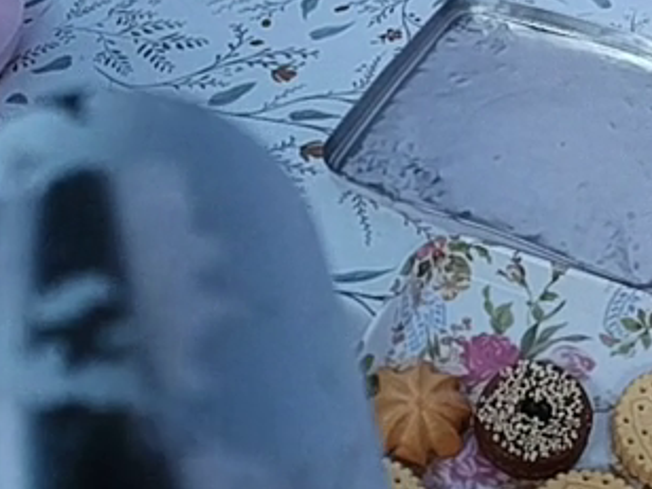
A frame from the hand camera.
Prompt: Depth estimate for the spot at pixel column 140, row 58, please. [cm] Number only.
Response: 46.3

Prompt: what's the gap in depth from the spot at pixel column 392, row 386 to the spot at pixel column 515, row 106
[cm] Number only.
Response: 11.0

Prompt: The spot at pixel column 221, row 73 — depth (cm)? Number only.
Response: 43.7

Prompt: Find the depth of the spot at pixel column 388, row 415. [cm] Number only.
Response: 26.2

